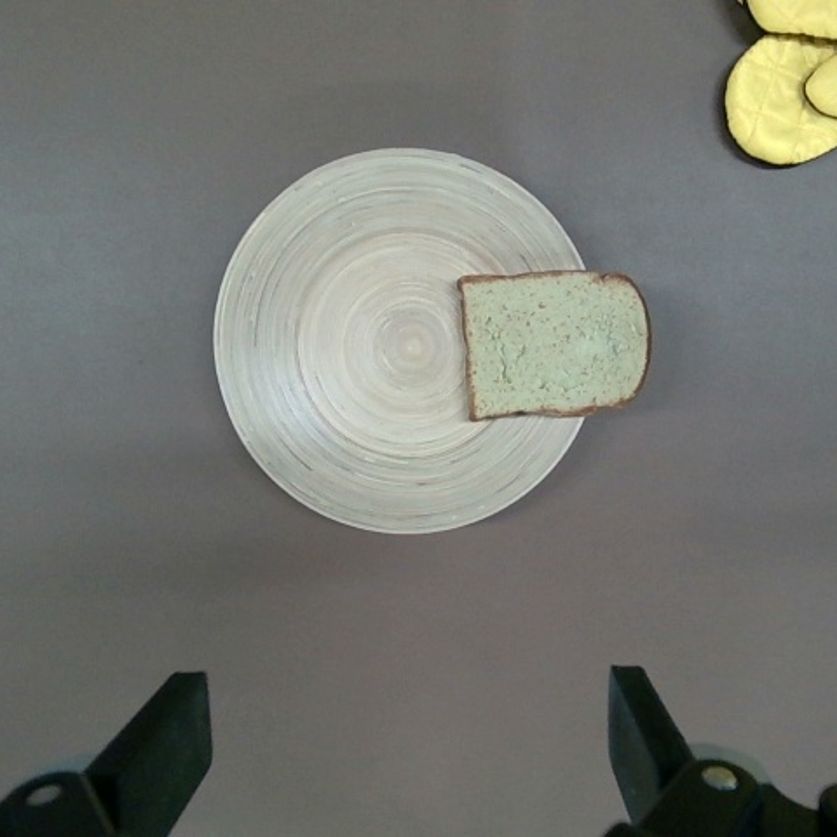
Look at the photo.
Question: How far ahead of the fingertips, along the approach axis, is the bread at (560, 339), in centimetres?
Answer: ~36.1 centimetres

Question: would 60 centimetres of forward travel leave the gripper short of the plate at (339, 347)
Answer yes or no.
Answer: No

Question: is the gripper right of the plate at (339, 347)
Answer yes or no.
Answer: Yes

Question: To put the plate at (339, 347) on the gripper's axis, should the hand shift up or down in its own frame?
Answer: Up

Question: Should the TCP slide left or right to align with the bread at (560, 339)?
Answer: Right

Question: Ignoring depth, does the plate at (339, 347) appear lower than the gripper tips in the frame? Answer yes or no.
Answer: No

